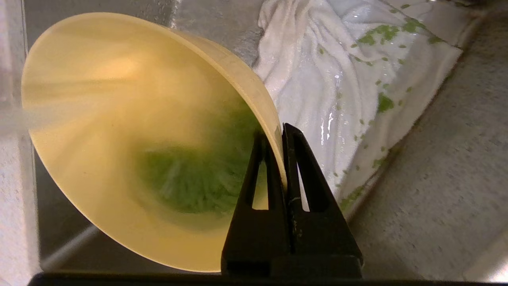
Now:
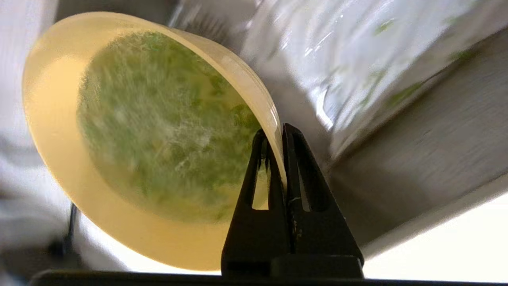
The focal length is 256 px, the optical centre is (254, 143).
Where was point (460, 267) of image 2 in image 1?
out of view
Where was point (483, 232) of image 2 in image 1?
out of view
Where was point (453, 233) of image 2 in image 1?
out of view
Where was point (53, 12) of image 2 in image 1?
[35, 248]
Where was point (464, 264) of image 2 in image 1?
out of view
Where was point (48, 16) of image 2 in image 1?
[32, 251]
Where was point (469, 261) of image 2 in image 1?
out of view
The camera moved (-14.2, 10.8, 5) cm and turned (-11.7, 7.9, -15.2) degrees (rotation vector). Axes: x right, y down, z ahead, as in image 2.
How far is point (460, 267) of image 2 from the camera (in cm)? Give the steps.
Same point in image 1: out of view, so can't triangulate
Depth by eye ~ 23.7 cm
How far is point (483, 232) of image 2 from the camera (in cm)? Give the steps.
Same point in image 1: out of view, so can't triangulate
Depth by eye ~ 21.9 cm
